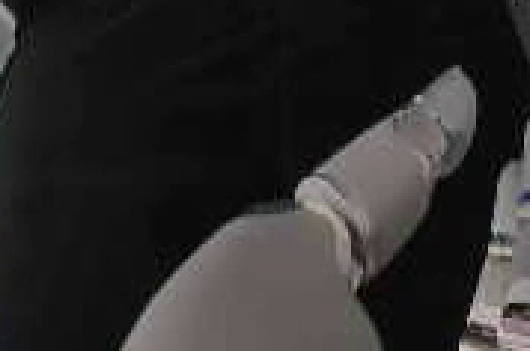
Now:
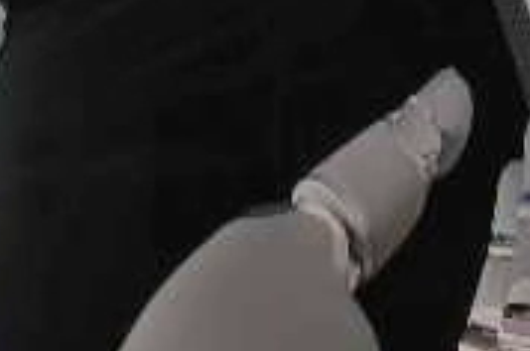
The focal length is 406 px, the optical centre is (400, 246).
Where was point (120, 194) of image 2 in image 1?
[130, 202]
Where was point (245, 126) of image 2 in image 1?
[256, 135]
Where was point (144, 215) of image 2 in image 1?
[154, 223]
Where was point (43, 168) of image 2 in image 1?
[52, 175]
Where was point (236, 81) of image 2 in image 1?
[247, 90]
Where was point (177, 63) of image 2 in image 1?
[187, 72]
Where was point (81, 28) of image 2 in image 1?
[91, 36]
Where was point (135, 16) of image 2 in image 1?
[145, 24]
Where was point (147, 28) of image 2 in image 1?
[157, 36]
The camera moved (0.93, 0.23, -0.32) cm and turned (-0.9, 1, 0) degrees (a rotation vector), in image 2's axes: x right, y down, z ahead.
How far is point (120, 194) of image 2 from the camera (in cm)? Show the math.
In image 1: (130, 202)
Lens distortion: too large to triangulate
Estimated depth ≈ 94.4 cm
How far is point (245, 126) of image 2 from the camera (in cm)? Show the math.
In image 1: (256, 135)
Lens distortion: too large to triangulate
Estimated depth ≈ 94.2 cm
